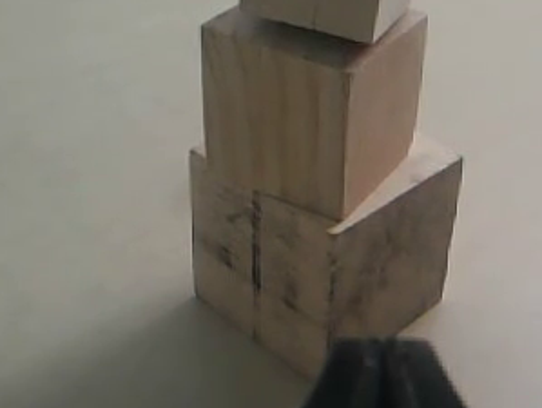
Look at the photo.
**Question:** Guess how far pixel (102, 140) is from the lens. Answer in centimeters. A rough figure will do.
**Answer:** 52

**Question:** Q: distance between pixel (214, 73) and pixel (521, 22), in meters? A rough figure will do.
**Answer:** 0.40

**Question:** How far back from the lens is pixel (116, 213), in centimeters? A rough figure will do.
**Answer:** 46

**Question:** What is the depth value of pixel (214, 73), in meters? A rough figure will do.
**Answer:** 0.32

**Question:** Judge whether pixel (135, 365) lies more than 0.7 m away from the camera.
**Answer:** no

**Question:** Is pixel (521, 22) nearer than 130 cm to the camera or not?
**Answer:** yes

